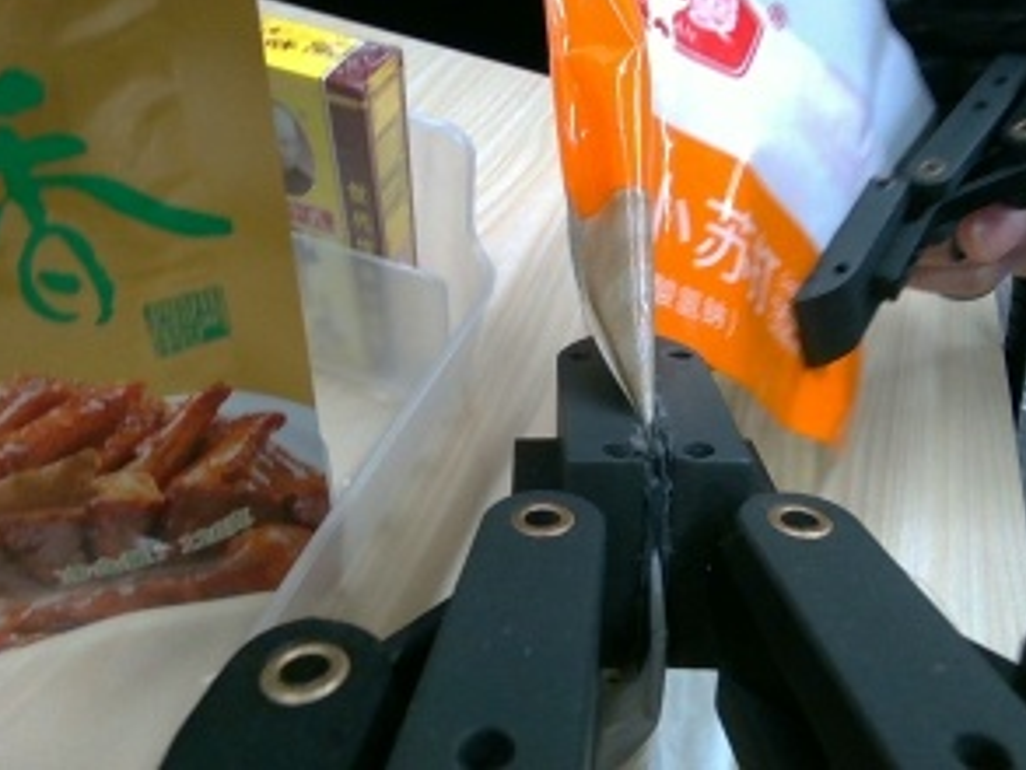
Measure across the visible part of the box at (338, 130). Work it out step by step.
Actual span: about 6.3 cm
Edges: (332, 32), (346, 245)
Apparent span = sqrt((346 - 332)^2 + (245 - 32)^2) = 213 px
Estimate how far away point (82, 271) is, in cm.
13.1
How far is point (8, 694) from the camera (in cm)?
19.0
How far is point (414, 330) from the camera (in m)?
0.261
